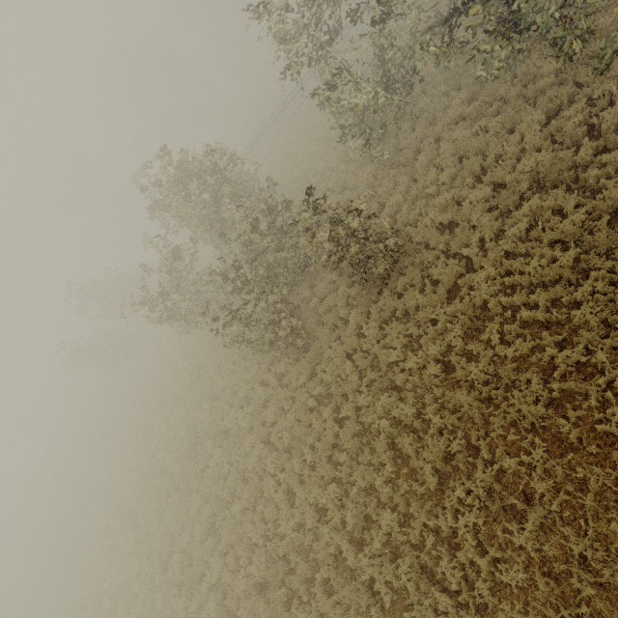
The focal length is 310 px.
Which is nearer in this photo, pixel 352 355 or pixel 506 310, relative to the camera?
pixel 506 310

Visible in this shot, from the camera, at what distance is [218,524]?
11.9 m

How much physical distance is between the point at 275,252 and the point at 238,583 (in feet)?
37.2

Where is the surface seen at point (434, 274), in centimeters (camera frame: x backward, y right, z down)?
(-998, 404, -111)

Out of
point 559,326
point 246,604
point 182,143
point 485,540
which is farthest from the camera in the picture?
point 182,143

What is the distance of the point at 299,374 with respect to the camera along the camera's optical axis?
12.4 m

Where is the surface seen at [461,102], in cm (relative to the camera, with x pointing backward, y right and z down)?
(-1224, 603, -817)

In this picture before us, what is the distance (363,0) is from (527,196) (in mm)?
29664

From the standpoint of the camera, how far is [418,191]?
38.5 feet

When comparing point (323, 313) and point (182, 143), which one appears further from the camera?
point (182, 143)

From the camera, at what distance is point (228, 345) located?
11.5 meters

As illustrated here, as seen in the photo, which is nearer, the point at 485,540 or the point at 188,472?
the point at 485,540

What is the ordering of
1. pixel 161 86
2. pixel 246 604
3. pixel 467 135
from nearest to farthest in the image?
pixel 246 604
pixel 467 135
pixel 161 86

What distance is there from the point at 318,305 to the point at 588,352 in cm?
877

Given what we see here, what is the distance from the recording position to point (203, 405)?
16578mm

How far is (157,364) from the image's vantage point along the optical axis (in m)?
24.1

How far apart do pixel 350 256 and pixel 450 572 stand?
7.56 meters

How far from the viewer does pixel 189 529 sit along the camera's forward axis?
12.7 meters

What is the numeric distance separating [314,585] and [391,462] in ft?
13.1
